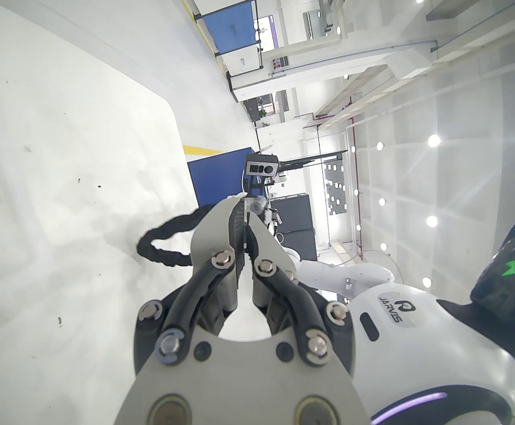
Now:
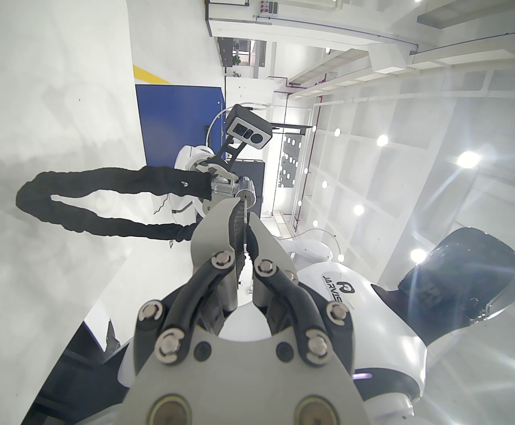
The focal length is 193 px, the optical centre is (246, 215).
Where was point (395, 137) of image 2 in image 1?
[448, 133]
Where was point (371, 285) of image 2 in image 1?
[438, 300]
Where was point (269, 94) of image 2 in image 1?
[299, 132]
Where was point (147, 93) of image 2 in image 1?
[198, 166]
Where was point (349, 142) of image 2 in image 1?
[396, 152]
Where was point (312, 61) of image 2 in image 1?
[333, 91]
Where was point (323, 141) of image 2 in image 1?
[367, 158]
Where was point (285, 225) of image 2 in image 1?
[348, 255]
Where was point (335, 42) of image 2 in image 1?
[350, 67]
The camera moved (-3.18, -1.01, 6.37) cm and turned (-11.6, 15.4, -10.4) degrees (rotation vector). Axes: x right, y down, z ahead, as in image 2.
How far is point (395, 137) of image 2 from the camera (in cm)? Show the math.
Same point in image 1: (448, 133)
Lens distortion: too large to triangulate
Depth by eye: about 401.3 cm
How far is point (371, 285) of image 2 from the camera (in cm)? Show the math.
Same point in image 1: (438, 300)
Lens distortion: too large to triangulate
Depth by eye: about 41.6 cm
